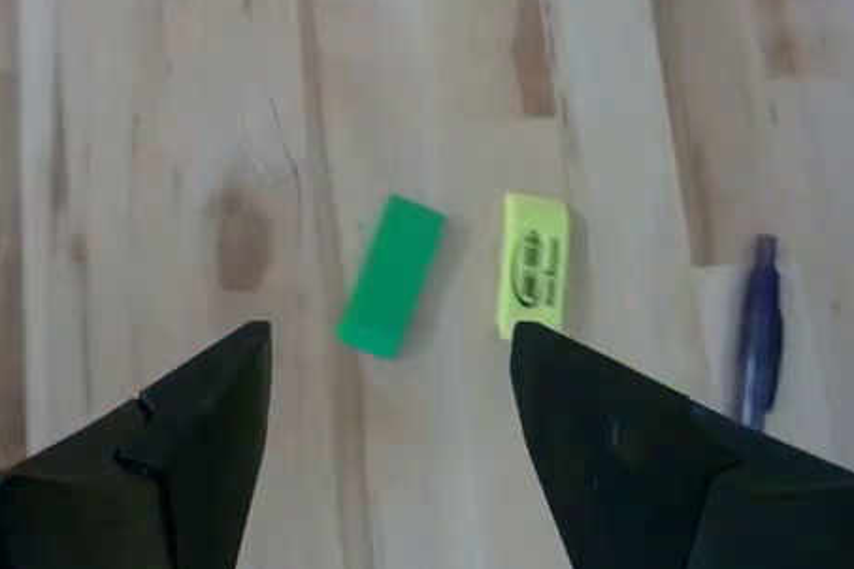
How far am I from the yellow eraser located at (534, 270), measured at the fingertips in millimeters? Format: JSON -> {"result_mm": 106}
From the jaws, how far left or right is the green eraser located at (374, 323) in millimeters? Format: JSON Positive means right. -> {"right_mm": -2}
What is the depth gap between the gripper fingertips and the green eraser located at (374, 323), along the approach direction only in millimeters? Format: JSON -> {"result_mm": 76}
